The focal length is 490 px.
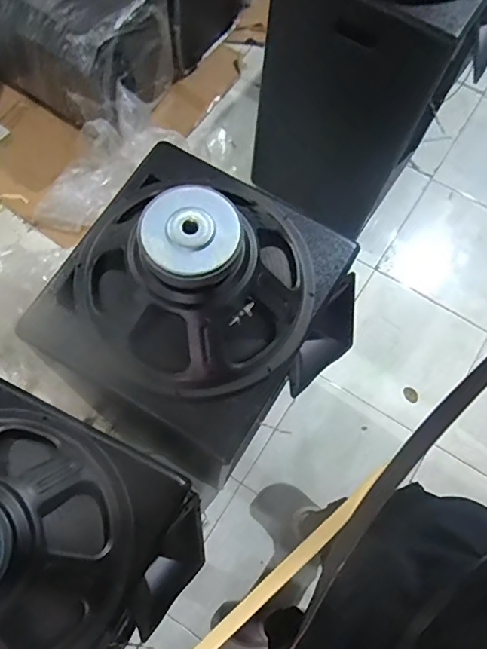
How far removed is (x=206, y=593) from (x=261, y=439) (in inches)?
16.81

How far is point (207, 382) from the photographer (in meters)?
0.709

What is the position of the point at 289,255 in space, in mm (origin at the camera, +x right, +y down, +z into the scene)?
(71, -102, 802)

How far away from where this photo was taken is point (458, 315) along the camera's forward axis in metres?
1.547

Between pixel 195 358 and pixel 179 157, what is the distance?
0.381 metres

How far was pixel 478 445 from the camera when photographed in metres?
1.402

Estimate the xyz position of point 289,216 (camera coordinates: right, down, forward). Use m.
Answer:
(0.072, -0.168, 0.833)

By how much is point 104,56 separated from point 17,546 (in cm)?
131.2

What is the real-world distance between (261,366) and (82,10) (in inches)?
51.60

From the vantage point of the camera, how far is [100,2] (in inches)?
59.98

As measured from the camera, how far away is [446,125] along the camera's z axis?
1.732 metres

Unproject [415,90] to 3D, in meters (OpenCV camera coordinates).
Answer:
(0.360, -0.485, 1.152)

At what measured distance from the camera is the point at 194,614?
3.830 ft

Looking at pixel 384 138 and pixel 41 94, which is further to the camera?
pixel 41 94

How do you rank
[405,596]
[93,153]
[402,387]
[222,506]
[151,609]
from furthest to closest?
[93,153]
[402,387]
[222,506]
[151,609]
[405,596]

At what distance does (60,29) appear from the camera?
138.8cm

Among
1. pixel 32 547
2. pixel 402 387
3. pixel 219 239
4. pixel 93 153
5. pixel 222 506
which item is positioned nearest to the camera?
pixel 32 547

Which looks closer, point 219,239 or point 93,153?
point 219,239

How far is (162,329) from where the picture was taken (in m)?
0.690

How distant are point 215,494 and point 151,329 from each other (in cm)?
74.9

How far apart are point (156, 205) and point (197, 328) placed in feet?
0.555

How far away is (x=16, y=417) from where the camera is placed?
67.2cm

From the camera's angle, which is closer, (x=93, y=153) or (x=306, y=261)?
(x=306, y=261)
